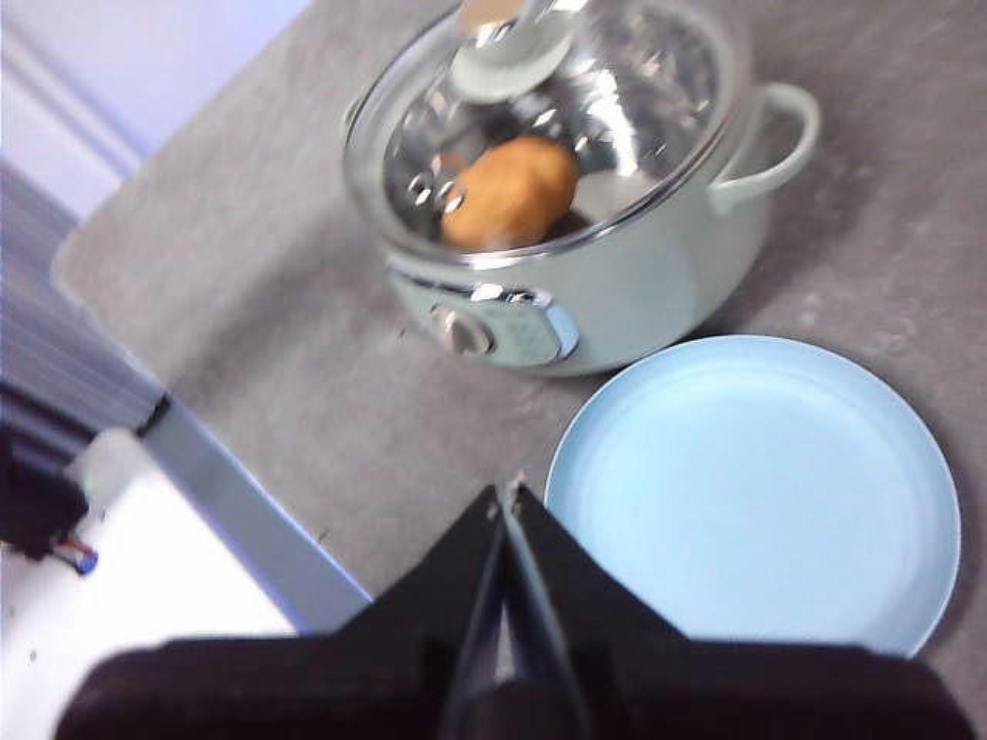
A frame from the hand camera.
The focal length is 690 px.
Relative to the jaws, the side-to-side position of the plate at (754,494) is fourteen centimetres right.
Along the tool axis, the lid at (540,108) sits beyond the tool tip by forty centimetres.
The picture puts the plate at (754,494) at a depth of thirty-eight centimetres.
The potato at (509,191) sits thirty-one centimetres from the gripper's fingertips.
